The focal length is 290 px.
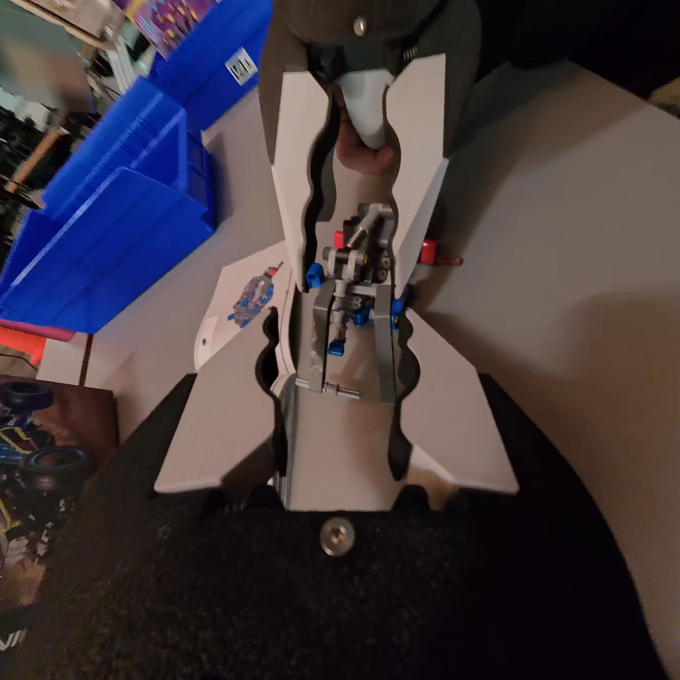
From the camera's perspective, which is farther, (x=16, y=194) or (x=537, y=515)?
(x=16, y=194)

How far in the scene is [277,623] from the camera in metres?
0.041

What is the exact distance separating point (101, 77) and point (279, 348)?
4.814 metres

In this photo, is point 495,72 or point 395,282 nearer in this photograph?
point 395,282

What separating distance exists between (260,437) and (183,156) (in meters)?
0.393

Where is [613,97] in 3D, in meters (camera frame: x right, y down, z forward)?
(0.157, -0.139, 0.163)

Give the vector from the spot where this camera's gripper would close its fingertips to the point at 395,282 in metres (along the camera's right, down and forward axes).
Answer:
(0.028, -0.014, -0.010)

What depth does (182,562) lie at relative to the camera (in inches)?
1.83

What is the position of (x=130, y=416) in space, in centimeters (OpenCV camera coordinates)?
(-22.4, 8.2, 30.5)

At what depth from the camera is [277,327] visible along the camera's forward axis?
11.7cm

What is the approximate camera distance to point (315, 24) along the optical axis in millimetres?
125

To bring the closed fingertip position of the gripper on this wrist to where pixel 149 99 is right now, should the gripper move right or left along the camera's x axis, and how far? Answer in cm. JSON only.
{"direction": "left", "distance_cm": 25.0}

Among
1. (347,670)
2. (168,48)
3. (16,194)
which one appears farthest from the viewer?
(16,194)

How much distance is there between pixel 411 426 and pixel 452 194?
0.597 feet

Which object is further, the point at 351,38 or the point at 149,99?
the point at 149,99

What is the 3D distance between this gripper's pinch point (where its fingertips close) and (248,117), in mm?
413

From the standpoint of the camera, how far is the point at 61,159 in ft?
7.872

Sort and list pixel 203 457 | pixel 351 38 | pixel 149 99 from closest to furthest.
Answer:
pixel 203 457, pixel 351 38, pixel 149 99

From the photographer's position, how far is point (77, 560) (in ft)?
0.164

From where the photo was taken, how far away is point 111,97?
2758mm

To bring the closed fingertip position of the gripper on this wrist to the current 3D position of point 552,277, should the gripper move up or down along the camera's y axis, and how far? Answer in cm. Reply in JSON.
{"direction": "up", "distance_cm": 1.8}

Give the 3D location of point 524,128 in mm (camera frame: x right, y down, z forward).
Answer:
(120, -137, 185)

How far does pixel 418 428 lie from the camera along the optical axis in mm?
75

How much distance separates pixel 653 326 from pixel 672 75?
0.667 feet

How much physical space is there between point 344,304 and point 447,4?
0.429 feet

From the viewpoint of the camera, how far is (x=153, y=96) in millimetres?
372

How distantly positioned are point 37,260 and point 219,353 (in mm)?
344
